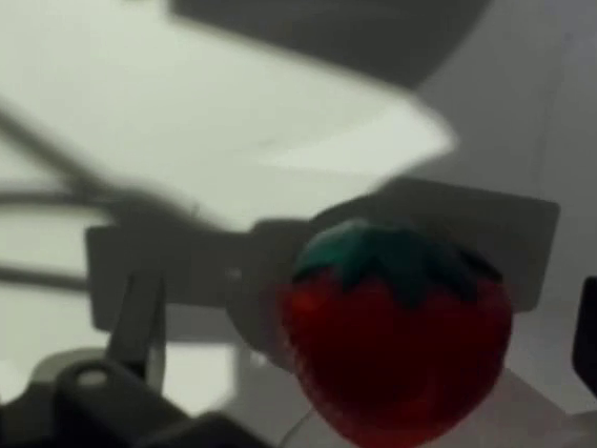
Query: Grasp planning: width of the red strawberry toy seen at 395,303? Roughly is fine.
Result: 5 cm.
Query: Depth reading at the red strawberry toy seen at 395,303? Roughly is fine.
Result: 15 cm.
